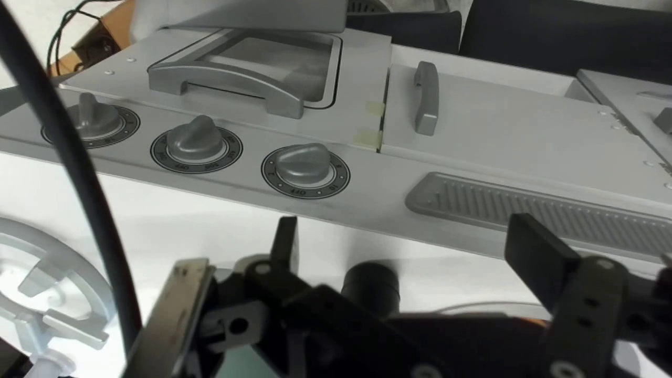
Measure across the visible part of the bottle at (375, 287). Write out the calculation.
Actual size ≈ 3.4 cm
Edge pixels: (347, 271), (399, 301)
Apparent size = √((399 − 347)² + (301 − 271)²) = 60 px
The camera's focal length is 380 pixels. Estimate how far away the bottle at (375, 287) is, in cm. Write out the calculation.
Depth = focal length × actual size ÷ apparent size = 380 × 3.4 ÷ 60 = 21.5 cm
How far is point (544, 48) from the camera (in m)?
0.514
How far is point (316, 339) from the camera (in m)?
0.089
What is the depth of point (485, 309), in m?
0.234
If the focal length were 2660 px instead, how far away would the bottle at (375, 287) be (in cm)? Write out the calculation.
Depth = focal length × actual size ÷ apparent size = 2660 × 3.4 ÷ 60 = 150.7 cm
